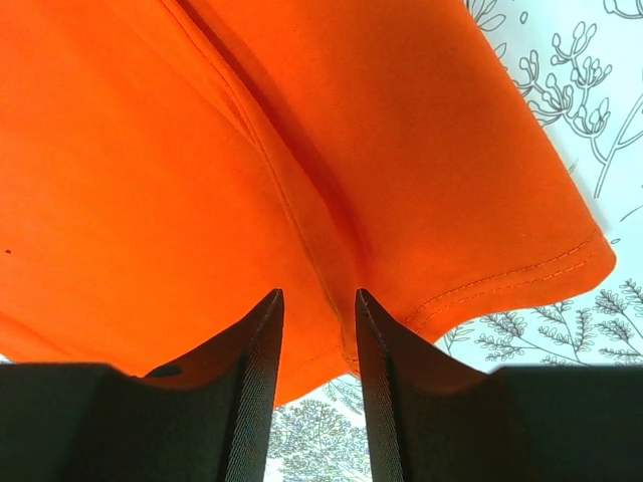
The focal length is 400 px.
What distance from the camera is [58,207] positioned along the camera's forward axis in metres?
0.190

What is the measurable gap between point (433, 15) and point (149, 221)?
0.144 m

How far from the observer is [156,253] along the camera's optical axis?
0.193 m

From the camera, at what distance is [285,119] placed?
0.486ft

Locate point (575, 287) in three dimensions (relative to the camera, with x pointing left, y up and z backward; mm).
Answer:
(-104, -17, -160)

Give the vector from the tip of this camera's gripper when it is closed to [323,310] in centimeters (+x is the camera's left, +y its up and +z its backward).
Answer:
(-0.2, -1.3, -4.5)

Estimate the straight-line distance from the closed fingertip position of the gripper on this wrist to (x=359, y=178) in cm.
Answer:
4.9

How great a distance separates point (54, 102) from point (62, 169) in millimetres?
31

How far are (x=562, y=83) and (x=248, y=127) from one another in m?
0.110

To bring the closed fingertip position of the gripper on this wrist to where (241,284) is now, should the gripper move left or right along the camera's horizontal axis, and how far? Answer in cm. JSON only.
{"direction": "left", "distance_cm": 3.8}

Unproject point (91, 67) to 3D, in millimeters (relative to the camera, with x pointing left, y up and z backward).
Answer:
(88, 68, -149)

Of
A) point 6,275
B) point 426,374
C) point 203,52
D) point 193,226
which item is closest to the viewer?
point 426,374

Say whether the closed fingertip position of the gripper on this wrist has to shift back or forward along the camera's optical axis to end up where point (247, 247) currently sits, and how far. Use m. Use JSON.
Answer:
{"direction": "forward", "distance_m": 0.031}

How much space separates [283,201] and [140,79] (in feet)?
0.233

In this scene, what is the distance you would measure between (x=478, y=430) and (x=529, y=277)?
143 mm

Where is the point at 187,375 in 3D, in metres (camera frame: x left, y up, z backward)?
(0.024, -0.023, -0.070)

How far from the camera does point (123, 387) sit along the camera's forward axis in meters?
0.037

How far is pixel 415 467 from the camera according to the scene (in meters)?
0.060

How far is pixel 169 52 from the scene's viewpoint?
0.460 feet

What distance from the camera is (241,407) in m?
0.070

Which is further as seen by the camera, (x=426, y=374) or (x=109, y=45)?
(x=109, y=45)

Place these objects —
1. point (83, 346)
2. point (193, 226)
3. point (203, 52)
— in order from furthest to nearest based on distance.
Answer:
1. point (83, 346)
2. point (193, 226)
3. point (203, 52)

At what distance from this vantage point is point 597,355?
0.186 meters

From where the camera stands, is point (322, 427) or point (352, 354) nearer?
point (352, 354)

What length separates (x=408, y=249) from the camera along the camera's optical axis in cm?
16.8

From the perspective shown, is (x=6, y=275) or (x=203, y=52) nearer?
(x=203, y=52)

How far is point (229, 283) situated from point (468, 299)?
11.2cm
